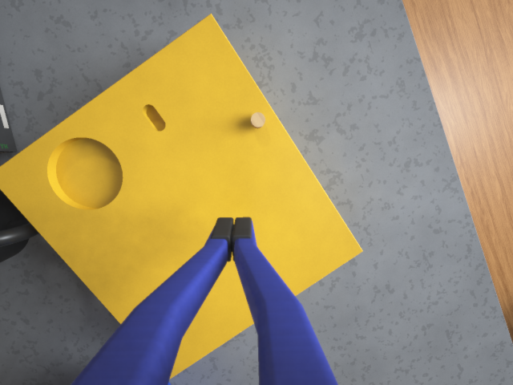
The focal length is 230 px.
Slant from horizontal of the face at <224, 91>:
0 degrees
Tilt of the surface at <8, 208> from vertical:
4 degrees
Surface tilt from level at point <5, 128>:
90 degrees
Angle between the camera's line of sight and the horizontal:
81 degrees
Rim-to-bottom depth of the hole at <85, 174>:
7 millimeters
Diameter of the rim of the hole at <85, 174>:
46 millimeters
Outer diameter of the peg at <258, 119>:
9 millimeters
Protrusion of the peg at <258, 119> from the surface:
7 millimeters
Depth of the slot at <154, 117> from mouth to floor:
6 millimeters
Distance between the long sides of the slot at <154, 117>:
8 millimeters
